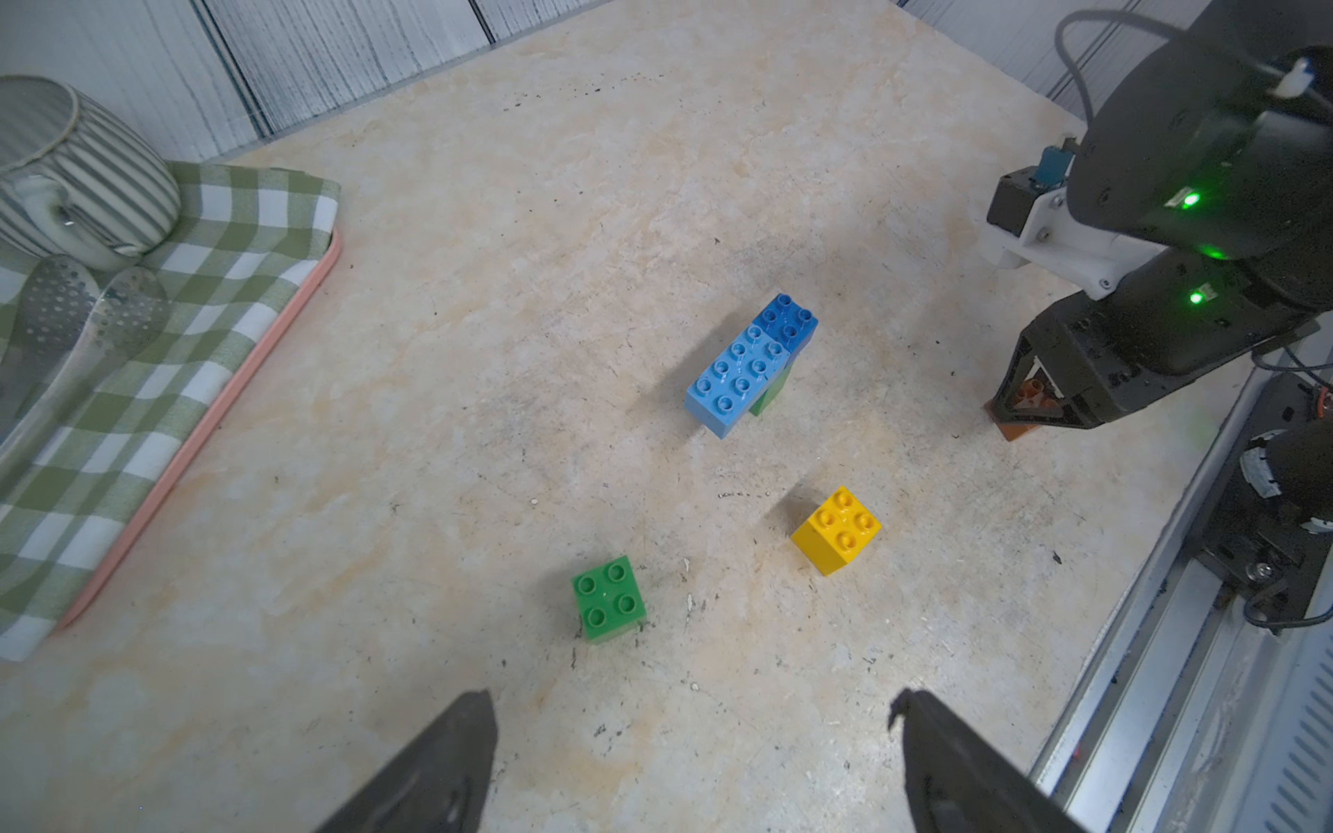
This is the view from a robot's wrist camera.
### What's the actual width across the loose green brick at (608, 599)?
3.2 cm.

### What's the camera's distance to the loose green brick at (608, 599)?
23.8 cm.

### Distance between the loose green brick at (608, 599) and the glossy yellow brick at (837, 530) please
13.1 cm.

